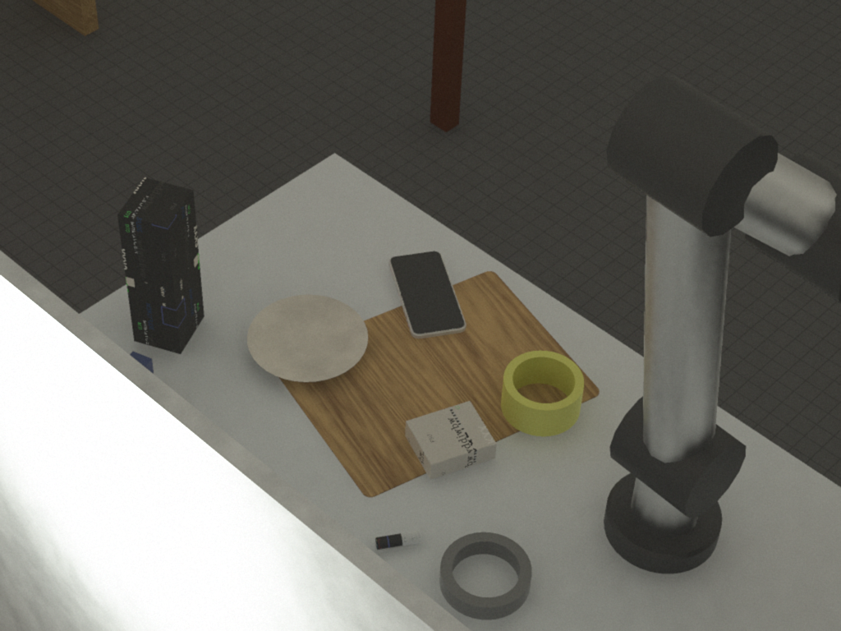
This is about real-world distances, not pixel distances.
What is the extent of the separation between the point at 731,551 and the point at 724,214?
1.961ft

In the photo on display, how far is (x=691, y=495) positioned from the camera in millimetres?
1769

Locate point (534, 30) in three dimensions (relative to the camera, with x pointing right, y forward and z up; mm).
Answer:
(260, 3811, 650)

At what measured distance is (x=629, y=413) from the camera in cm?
180.9

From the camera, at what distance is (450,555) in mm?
1861

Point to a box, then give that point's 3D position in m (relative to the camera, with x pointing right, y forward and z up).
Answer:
[450, 439], at (0.035, 1.970, -0.147)

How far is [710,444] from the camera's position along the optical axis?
1770 millimetres

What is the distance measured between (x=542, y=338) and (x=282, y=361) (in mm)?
332

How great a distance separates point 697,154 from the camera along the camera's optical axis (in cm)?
139.6

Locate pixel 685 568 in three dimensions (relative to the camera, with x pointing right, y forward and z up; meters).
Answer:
(0.297, 1.874, -0.284)

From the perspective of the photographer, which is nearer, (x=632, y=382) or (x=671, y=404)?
(x=671, y=404)

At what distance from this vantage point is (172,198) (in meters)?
1.975

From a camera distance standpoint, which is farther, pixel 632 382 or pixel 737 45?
pixel 737 45

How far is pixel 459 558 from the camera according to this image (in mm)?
1877

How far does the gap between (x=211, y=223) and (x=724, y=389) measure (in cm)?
105.8

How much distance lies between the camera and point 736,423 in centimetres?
204.2

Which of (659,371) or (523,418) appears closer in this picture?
(659,371)

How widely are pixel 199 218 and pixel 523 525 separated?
1.577 meters
